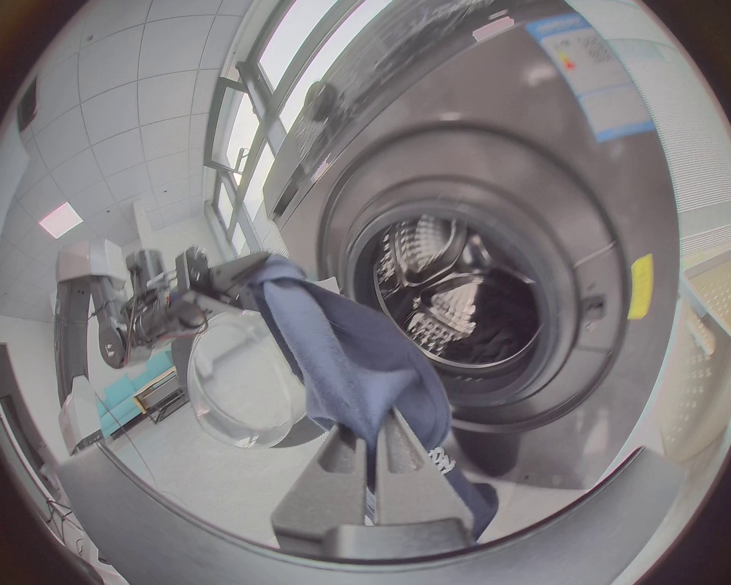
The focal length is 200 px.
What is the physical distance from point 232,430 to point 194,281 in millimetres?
373

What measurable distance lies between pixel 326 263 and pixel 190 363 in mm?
391

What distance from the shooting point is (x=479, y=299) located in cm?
46.6

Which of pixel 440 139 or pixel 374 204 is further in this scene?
pixel 374 204

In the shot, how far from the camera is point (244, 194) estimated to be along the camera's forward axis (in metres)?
2.140

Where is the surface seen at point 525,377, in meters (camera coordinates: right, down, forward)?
(0.195, 0.105, 0.190)

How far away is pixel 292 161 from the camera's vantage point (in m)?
0.276

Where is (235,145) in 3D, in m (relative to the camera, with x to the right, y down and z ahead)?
(-1.613, -1.804, 1.805)

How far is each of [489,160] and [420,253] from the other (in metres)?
0.424

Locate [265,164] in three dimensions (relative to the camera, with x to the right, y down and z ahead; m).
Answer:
(-0.987, -1.253, 1.610)

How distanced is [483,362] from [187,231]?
4.518 meters

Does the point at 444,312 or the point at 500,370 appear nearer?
the point at 500,370

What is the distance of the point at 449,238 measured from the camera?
46.3 centimetres

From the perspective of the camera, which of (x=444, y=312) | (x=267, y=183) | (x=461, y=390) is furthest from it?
(x=444, y=312)

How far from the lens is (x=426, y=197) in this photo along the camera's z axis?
187 mm

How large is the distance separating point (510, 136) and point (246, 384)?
551 millimetres

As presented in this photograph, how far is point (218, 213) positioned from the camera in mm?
3121

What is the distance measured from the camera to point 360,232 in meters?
0.266

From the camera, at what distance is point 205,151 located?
176.6cm

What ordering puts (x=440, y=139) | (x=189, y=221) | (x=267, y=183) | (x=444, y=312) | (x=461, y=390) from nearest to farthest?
1. (x=440, y=139)
2. (x=461, y=390)
3. (x=267, y=183)
4. (x=444, y=312)
5. (x=189, y=221)

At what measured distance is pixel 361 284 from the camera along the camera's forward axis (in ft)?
1.151

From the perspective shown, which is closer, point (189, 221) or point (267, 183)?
point (267, 183)

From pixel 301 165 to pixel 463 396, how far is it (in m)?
0.443
